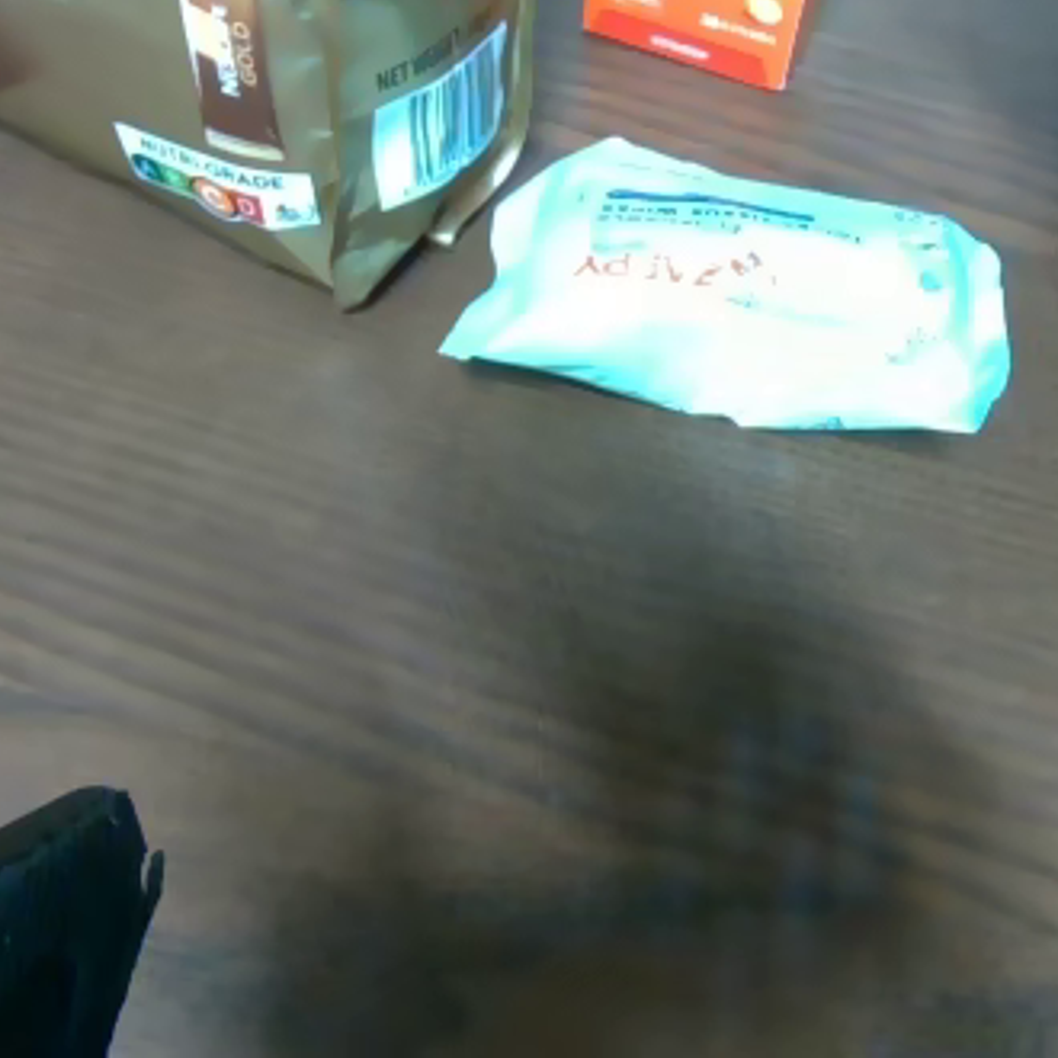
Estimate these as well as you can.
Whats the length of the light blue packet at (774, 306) Around 12.7 centimetres.
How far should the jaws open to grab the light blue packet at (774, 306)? Around 5.8 centimetres.
